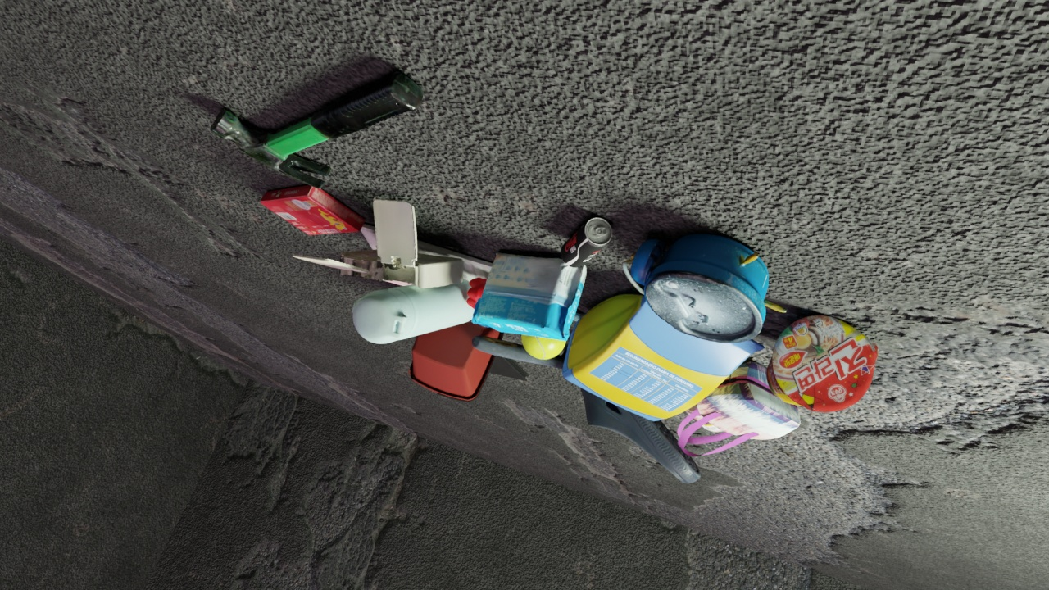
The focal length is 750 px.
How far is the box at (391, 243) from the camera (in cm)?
94.2
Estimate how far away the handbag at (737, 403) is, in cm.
101.4
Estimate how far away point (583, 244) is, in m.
0.775
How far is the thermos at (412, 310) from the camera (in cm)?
96.6
